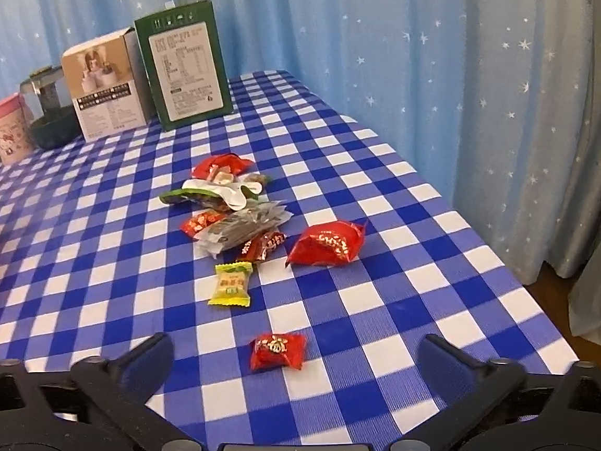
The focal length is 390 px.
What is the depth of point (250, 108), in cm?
63.6
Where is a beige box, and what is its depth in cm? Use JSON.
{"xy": [106, 79], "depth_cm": 60.3}
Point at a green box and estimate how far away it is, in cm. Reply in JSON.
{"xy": [179, 39], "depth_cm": 53.2}
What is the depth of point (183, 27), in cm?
52.3
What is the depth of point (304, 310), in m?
0.29
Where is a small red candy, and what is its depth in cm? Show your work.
Pixel: (271, 350)
Endpoints: (252, 352), (304, 352)
Span in pixels = 304 − 252 = 52 px
Real span ≈ 3.4 cm
Distance from the camera = focal length × real span ÷ span in pixels = 390 × 3.4 ÷ 52 = 25.5 cm
